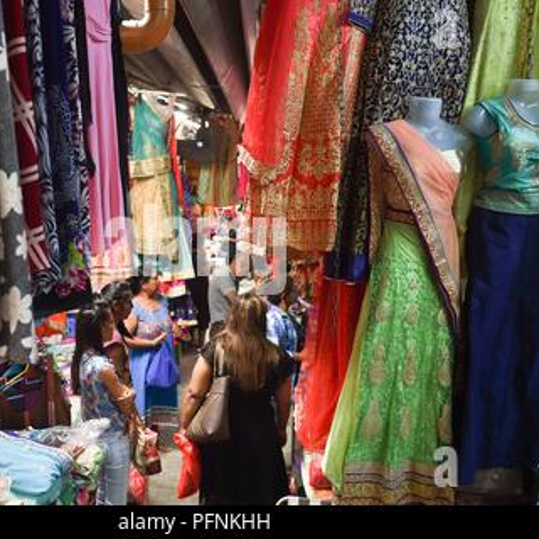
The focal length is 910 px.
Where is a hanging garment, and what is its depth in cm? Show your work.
Pixel: (403, 329)
Opposite edges: (386, 501), (420, 133)
Size in the image = √((420 − 386)² + (501 − 133)²) = 370 px
Physical size ≈ 142.7 cm
Distance from the camera = focal length × physical size ÷ size in the image = 910 × 142.7 ÷ 370 = 351.0 cm
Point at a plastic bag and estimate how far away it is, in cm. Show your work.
Pixel: (187, 467)
Opposite edges: (182, 432), (189, 496)
Size in the image = √((189 − 182)² + (496 − 432)²) = 64 px
Physical size ≈ 31.5 cm
Distance from the camera = focal length × physical size ÷ size in the image = 910 × 31.5 ÷ 64 = 447.9 cm
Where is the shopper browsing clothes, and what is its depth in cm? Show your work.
Pixel: (246, 411)
Opposite edges: (243, 504), (248, 295)
Size in the image = √((248 − 243)² + (504 − 295)²) = 209 px
Physical size ≈ 102.7 cm
Distance from the camera = focal length × physical size ÷ size in the image = 910 × 102.7 ÷ 209 = 447.2 cm
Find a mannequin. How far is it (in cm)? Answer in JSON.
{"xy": [522, 105], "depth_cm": 340.3}
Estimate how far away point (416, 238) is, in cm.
349.6
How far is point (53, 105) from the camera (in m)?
2.681
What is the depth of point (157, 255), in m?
5.322
